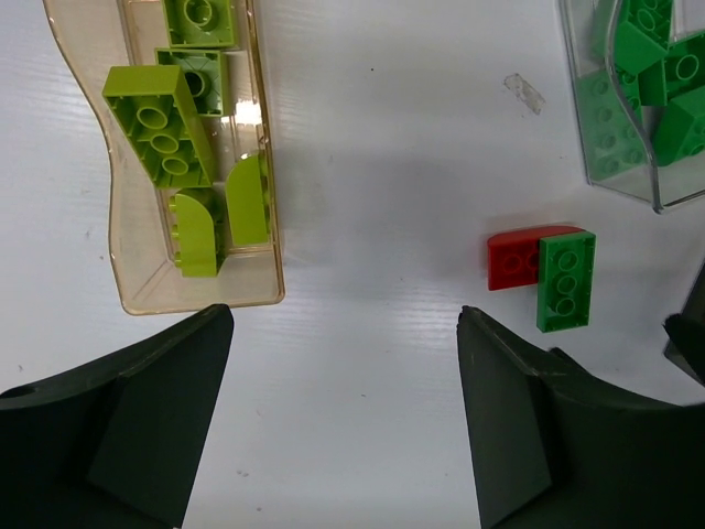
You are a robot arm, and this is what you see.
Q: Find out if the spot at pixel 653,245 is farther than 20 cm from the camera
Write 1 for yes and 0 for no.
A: 1
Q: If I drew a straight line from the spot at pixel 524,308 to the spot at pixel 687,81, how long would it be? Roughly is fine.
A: 16 cm
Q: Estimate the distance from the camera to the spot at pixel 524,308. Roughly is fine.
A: 31 cm
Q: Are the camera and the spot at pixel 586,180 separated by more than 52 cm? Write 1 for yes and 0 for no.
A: 0
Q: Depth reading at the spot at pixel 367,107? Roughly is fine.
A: 25 cm
